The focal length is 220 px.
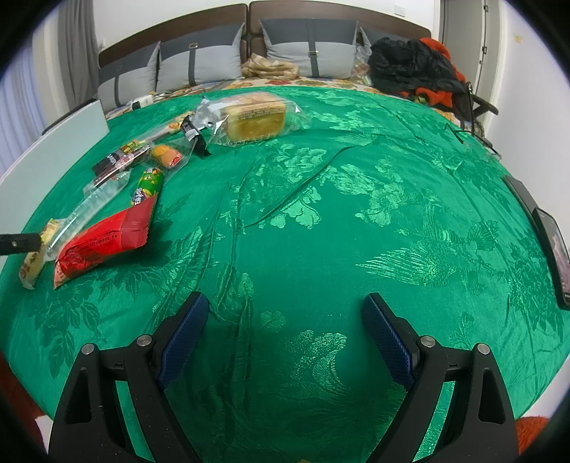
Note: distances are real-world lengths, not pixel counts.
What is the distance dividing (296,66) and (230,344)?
1.275 meters

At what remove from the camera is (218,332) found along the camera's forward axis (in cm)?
10.4

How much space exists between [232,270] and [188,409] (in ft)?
0.279

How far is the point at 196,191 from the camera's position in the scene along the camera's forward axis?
0.182 m

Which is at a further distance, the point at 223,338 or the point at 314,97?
the point at 314,97

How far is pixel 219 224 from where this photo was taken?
154 millimetres

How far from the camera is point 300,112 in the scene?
231 mm

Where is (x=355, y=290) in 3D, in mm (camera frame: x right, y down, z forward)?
(42, 32, 119)

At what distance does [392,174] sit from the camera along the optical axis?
199 millimetres

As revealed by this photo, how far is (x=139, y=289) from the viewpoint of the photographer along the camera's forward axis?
0.118 meters

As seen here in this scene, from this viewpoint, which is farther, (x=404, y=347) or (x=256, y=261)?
(x=256, y=261)

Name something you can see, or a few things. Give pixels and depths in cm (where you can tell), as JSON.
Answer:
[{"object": "pillows", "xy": [200, 64], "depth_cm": 91.0}, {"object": "dark phone", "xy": [554, 249]}]

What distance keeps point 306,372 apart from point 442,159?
0.310 metres

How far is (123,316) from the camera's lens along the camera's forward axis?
0.345ft

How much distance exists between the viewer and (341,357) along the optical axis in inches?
3.73

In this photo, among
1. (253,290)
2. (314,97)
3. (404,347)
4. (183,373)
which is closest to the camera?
(404,347)

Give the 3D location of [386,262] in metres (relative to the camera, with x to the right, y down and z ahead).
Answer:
(0.068, 0.017, 0.131)

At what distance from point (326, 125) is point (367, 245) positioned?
0.707 ft
